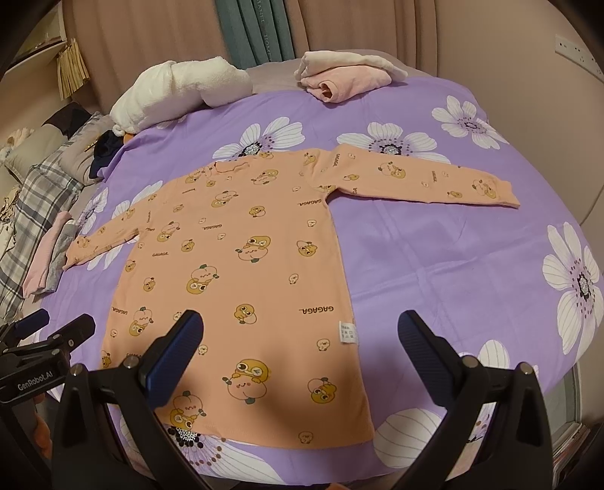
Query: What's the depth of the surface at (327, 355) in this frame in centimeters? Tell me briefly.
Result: Around 20.4 cm.
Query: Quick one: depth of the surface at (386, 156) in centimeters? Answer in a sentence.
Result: It's about 38.9 cm away.
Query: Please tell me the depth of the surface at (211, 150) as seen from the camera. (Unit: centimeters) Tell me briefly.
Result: 52.2 cm from the camera.
